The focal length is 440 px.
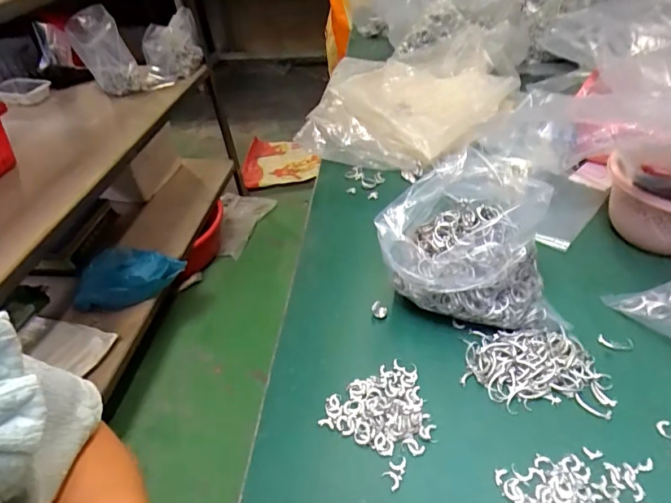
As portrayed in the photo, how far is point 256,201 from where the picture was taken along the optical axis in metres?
1.85

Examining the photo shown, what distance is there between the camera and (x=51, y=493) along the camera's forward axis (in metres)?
0.28

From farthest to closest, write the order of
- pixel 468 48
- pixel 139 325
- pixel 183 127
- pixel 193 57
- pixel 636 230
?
pixel 183 127 > pixel 193 57 > pixel 139 325 > pixel 468 48 > pixel 636 230

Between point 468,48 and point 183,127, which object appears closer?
point 468,48

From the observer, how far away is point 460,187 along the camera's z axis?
454mm

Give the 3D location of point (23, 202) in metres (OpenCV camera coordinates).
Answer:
(-0.691, -0.108, 0.981)

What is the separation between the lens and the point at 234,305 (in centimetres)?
152.3

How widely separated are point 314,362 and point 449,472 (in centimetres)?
15.3

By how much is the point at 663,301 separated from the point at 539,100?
410mm

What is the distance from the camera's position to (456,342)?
446mm

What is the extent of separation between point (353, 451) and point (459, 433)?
0.09m

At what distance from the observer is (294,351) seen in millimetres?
440

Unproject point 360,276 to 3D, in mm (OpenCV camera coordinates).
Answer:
(30, 29, 518)

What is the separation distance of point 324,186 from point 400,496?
0.45m

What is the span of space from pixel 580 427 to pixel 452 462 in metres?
0.12

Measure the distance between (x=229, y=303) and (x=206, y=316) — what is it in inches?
3.42

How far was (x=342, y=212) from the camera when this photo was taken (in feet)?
2.10

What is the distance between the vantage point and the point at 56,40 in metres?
1.68

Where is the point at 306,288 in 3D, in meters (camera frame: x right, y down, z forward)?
(-0.034, 0.044, 0.515)

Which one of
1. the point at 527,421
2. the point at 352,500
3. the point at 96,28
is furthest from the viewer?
the point at 96,28

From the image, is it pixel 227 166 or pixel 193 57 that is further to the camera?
pixel 227 166

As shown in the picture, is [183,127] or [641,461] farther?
[183,127]

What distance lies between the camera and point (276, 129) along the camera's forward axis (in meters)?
2.03
